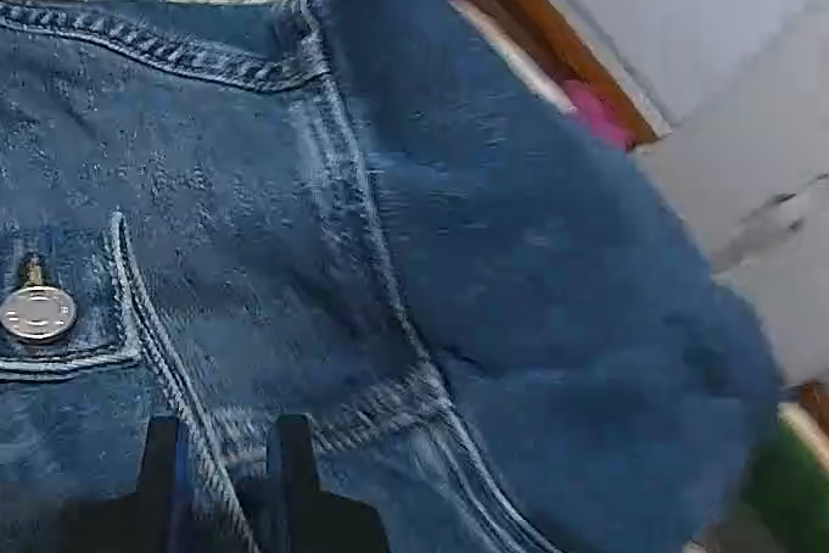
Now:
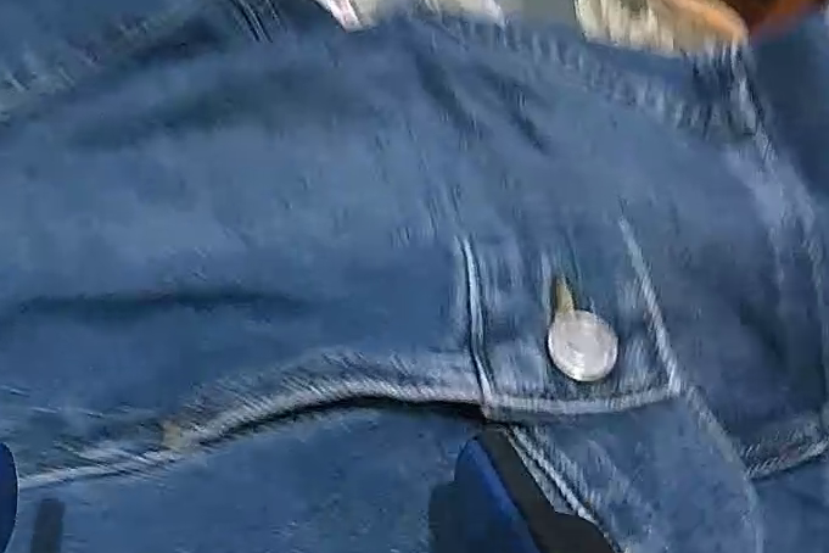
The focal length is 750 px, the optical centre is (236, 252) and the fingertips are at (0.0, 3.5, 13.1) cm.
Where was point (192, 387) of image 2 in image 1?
out of view
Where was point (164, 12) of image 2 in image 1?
out of view
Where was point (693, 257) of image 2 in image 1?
[227, 226]
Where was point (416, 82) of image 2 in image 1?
out of view
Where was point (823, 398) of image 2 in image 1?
[409, 364]
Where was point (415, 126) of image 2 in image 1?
out of view
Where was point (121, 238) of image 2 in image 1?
out of view
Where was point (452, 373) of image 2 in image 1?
out of view
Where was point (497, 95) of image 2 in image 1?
[38, 80]
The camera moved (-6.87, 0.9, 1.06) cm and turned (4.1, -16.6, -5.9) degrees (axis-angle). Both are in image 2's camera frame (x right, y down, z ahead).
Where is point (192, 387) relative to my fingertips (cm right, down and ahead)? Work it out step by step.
In image 1: out of view, so can't triangulate
Estimated depth: about 16.7 cm
Right of the camera = (x - centre x) * depth / focal length = (192 - 236) * 16.7 / 750 = -1.0 cm
Down from the camera = (y - centre y) * depth / focal length = (387 - 252) * 16.7 / 750 = 3.0 cm
Offset = (right, down, depth) - fingertips = (-1.0, 3.0, 16.7) - (0.0, 3.5, 13.1) = (-1.0, -0.5, 3.6) cm
Between the fingers? no
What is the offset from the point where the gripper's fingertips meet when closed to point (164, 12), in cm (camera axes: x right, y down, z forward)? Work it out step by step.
In image 1: out of view, so can't triangulate
Estimated depth: about 21.9 cm
Right of the camera: about -2.2 cm
Down from the camera: about -7.3 cm
Offset = (right, down, depth) - fingertips = (-2.2, -7.3, 21.9) - (0.0, 3.5, 13.1) = (-2.2, -10.8, 8.8) cm
Between the fingers? no
